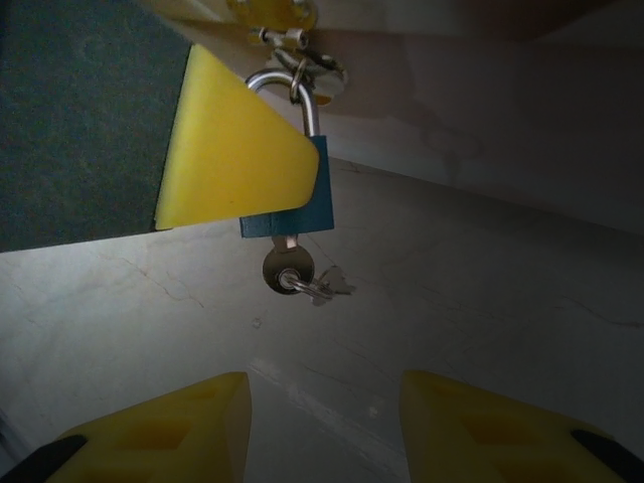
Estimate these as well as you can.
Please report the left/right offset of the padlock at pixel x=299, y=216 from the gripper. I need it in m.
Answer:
Left: 0.006 m
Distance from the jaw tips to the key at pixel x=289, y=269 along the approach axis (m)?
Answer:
0.023 m
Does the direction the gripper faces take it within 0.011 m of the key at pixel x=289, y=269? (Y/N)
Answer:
N
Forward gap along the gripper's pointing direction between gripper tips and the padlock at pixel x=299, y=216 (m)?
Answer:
0.024 m
